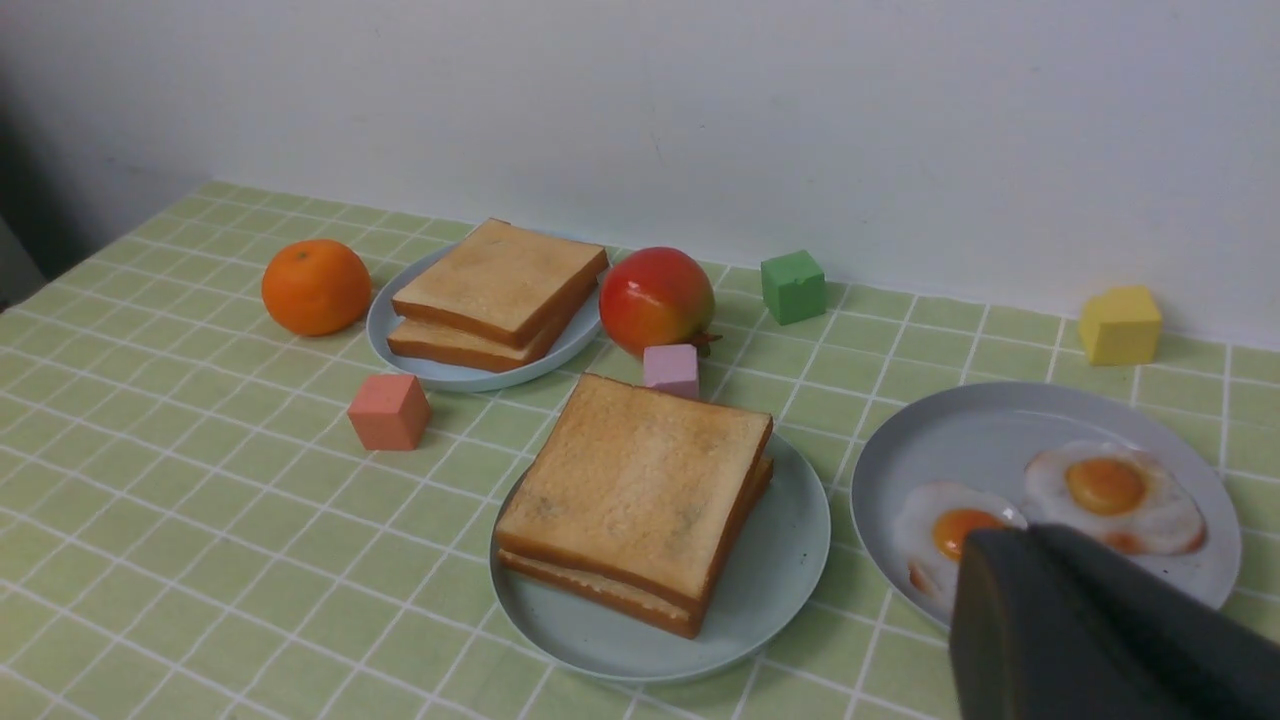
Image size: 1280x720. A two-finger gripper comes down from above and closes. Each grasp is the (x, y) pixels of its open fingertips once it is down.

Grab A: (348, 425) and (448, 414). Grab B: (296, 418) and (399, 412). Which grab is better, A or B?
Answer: A

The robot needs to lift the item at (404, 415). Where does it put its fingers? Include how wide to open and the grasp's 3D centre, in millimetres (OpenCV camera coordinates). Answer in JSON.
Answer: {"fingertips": [[345, 425], [451, 416]], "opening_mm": 74, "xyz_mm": [-175, 30, 608]}

